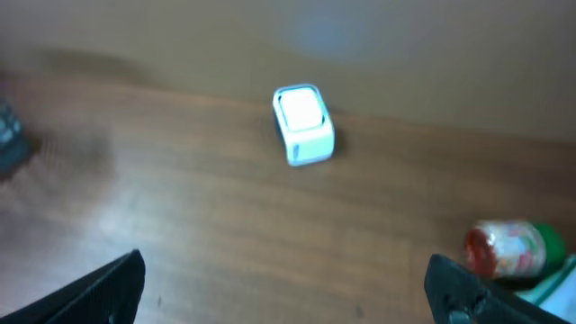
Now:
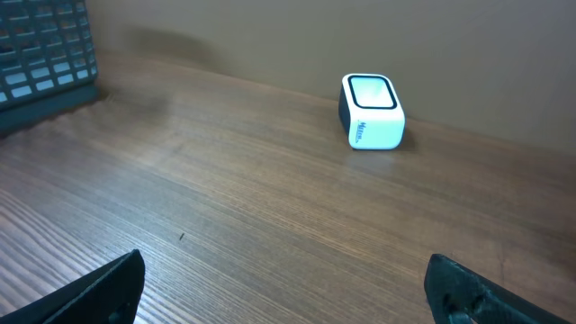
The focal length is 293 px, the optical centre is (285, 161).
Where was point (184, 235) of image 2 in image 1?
[161, 299]
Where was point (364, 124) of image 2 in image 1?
[298, 146]
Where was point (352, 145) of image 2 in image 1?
[291, 164]
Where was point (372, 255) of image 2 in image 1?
[316, 279]
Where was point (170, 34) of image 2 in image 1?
[86, 53]
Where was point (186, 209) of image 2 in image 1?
[157, 271]
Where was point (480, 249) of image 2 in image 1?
[397, 251]
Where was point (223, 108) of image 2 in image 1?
[166, 138]
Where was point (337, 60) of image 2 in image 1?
[267, 68]
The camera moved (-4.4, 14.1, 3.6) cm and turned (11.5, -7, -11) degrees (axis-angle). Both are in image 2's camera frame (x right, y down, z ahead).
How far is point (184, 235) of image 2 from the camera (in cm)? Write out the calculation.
Match in image 1: (161, 299)
Lens distortion: small
Corrected for the turn = (161, 299) rotated by (-11.5, 7, 11) degrees = (159, 343)
Parallax in y = 343 - 235 = 108 px
Pixels from centre = 343 - 161 = 182 px
Depth = (focal length * move down - pixels from centre * move ahead) / parallax = (293 * 14.1 - 182 * 3.6) / 108 = (4131.3 - 655.2) / 108 = 3476.1 / 108 = 32.2 cm
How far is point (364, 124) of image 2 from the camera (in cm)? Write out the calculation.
Match in image 1: (298, 146)
Lens distortion: small
Corrected for the turn = (298, 146) rotated by (-11.5, 7, 11) degrees = (331, 211)
Parallax in y = 211 - 124 = 87 px
Pixels from centre = 211 - 161 = 50 px
Depth = (focal length * move down - pixels from centre * move ahead) / parallax = (293 * 14.1 - 50 * 3.6) / 87 = (4131.3 - 180) / 87 = 3951.3 / 87 = 45.4 cm
